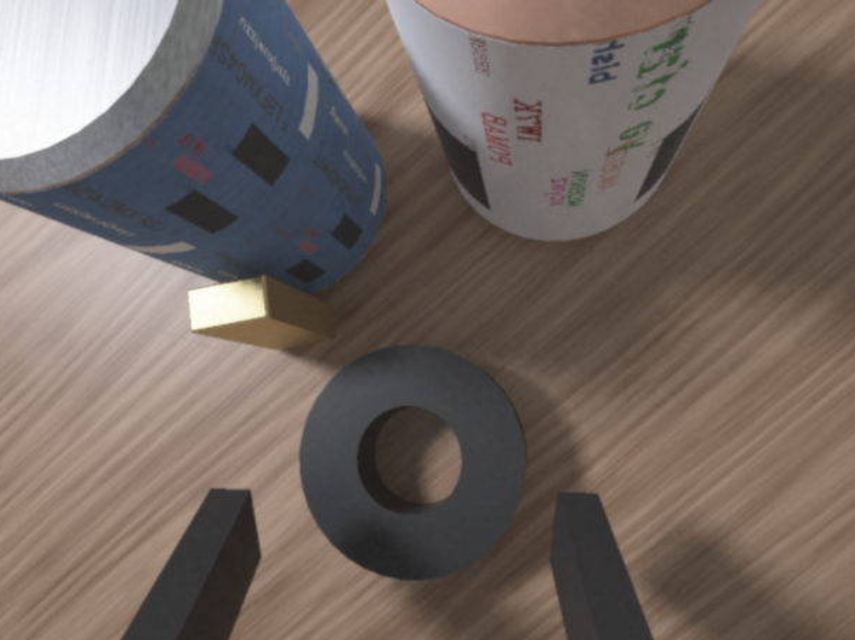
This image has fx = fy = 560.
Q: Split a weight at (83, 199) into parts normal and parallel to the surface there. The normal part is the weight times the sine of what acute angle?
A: 0°
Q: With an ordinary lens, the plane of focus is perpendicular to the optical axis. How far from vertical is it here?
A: 76°
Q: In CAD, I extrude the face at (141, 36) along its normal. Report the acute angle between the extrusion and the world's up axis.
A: 0°
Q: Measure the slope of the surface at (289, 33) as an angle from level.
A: 90°
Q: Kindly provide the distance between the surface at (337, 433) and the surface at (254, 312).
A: 4.7 cm
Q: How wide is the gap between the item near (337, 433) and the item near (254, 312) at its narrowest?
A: 1.4 cm
